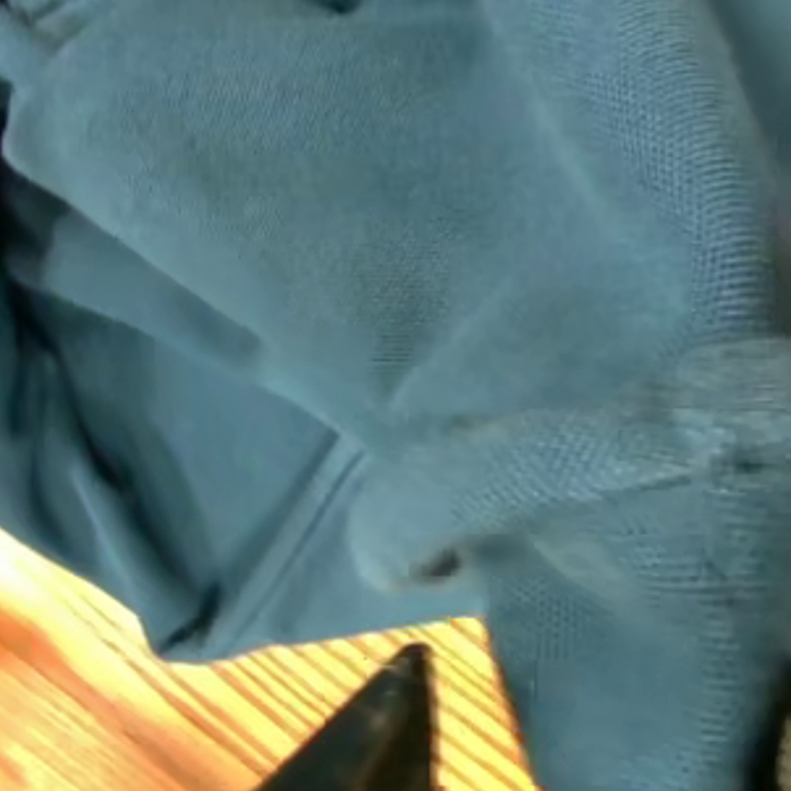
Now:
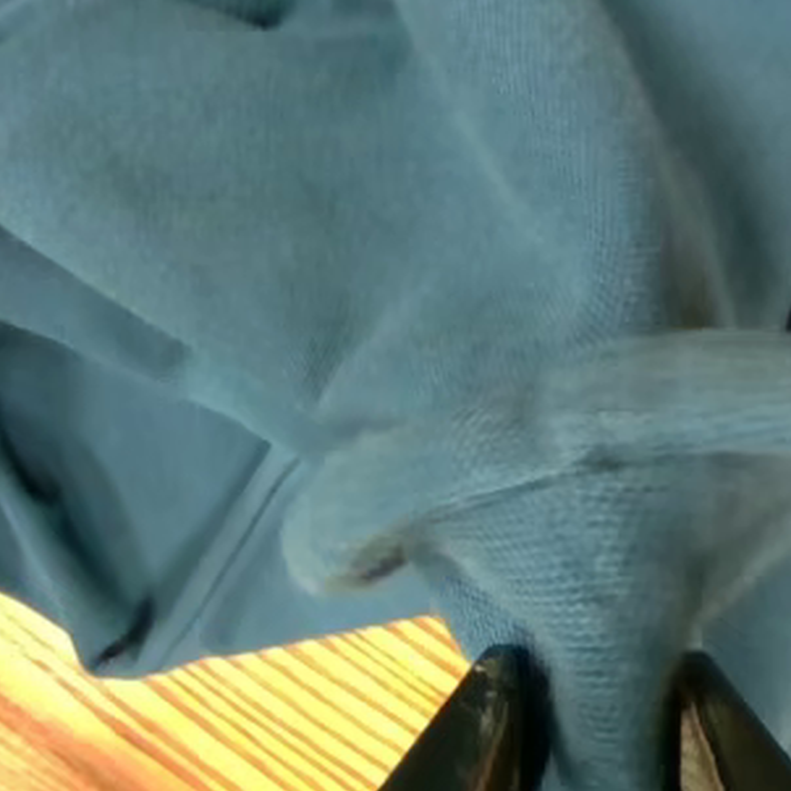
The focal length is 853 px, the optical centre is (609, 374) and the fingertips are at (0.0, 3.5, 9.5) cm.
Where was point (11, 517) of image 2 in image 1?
[87, 501]
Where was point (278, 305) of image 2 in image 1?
[350, 295]
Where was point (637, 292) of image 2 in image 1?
[737, 303]
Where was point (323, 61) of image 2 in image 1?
[398, 47]
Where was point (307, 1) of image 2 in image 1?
out of view
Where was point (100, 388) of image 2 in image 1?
[173, 374]
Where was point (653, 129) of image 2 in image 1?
[751, 124]
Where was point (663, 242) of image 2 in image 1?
[767, 249]
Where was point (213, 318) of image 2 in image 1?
[284, 307]
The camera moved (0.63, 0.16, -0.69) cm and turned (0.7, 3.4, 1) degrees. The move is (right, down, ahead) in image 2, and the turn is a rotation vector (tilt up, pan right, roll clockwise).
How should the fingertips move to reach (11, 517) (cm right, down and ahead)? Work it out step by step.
Match in image 1: (87, 501)
Lens distortion: small
With the camera's turn undone = (87, 501) rotated by (-0.7, -3.4, -1) degrees = (16, 527)
Parallax in y = 527 - 517 = 10 px
Pixels from centre = 527 - 374 = 153 px
Depth = (focal length * move down - pixels from centre * move ahead) / parallax = (853 * 0.16 - 153 * (-0.69)) / 10 = (136.48 - (-105.57)) / 10 = 242.05 / 10 = 24.2 cm
Right of the camera ~ -17.2 cm
Down from the camera ~ 4.1 cm
From the fingertips = (right, down, depth) - fingertips = (-17.2, 4.1, 24.2) - (0.0, 3.5, 9.5) = (-17.2, 0.6, 14.7) cm
Between the fingers? no
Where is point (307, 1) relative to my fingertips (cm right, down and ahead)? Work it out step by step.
Match in image 1: out of view, so can't triangulate
Depth ~ 20.0 cm
Right of the camera = (x - centre x) * depth / focal length = (307 - 609) * 20.0 / 853 = -7.1 cm
Down from the camera = (y - centre y) * depth / focal length = (1 - 374) * 20.0 / 853 = -8.7 cm
From the fingertips = (right, down, depth) - fingertips = (-7.1, -8.7, 20.0) - (0.0, 3.5, 9.5) = (-7.1, -12.2, 10.5) cm
Between the fingers? no
